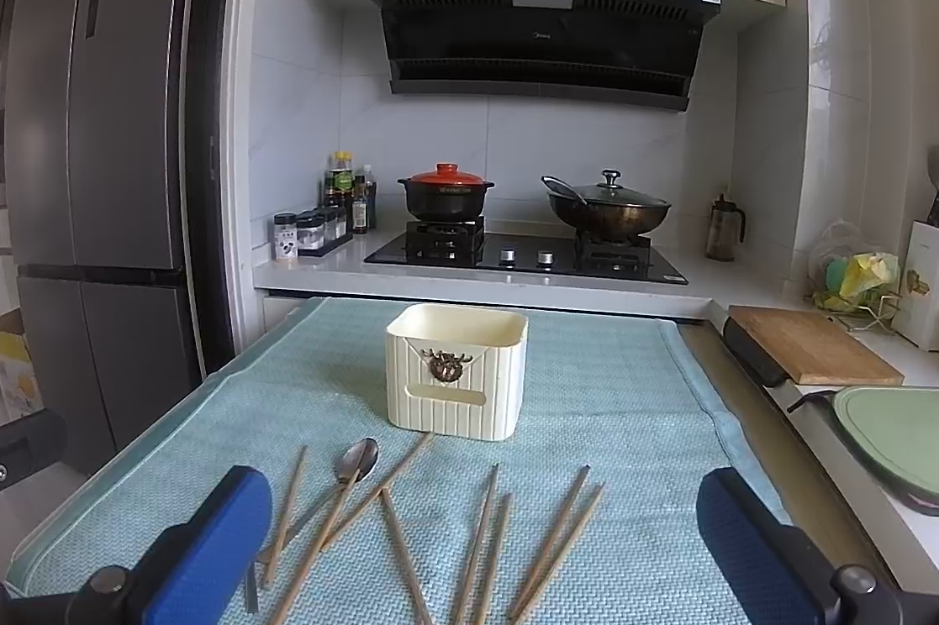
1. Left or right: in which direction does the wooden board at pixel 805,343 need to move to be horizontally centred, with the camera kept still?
left
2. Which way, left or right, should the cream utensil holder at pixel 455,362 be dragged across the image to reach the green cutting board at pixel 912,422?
right
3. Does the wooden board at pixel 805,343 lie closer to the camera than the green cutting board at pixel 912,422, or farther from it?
farther
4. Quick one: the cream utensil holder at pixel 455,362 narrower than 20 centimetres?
Yes.
